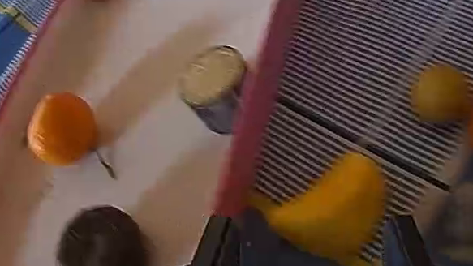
Drag the dark lumpy fruit at pixel <101, 255> horizontally toward the nearest side edge of the frame. Which of its sides is at the front, left or right?
left
To slide the yellow fruit wedge at pixel <336, 215> horizontally in the image until it touches the dark lumpy fruit at pixel <101, 255>, which way does the yellow fruit wedge at pixel <336, 215> move, left or right?
left
